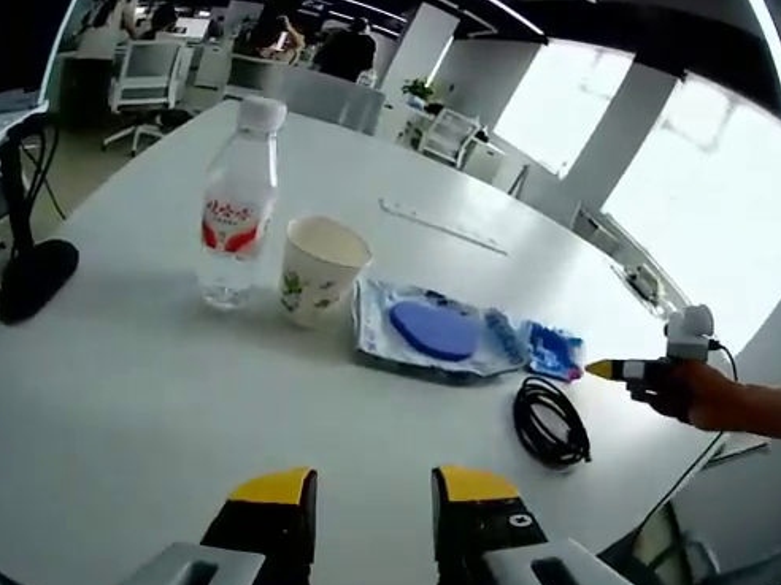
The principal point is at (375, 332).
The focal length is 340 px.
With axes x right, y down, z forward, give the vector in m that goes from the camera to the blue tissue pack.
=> 0.254, 0.040, 0.427
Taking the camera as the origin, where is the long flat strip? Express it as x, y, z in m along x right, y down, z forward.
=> 0.122, -0.184, 0.603
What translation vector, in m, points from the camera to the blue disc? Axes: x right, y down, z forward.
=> 0.057, 0.010, 0.341
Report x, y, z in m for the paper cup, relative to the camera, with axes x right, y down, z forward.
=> -0.043, -0.039, 0.249
